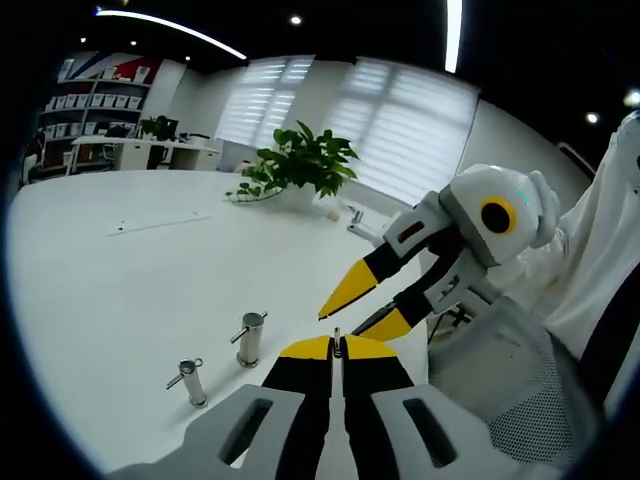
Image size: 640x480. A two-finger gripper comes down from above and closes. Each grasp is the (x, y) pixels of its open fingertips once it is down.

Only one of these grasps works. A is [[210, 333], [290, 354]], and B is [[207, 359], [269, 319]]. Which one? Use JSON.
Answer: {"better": "B", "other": "blocked"}

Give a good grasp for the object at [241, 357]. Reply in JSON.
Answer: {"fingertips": [[222, 368], [269, 322]]}

